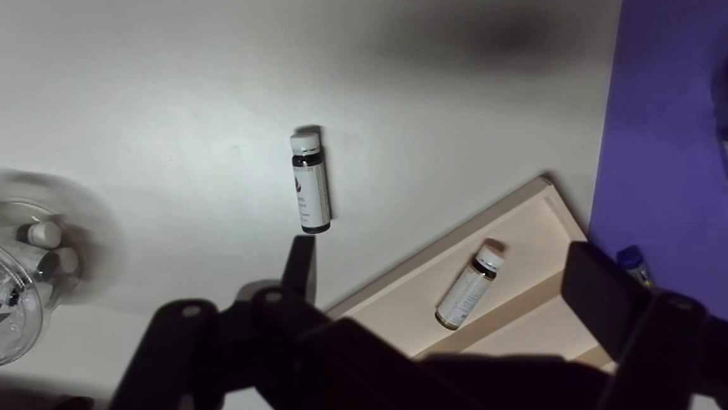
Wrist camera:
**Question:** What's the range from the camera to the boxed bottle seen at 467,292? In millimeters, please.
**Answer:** about 388 millimeters

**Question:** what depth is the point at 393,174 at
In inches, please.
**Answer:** about 15 inches

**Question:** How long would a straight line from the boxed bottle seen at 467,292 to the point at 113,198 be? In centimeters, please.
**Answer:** about 30 centimeters

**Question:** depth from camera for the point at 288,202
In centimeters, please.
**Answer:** about 38 centimeters

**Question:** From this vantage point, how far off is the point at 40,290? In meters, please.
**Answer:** about 0.33 meters

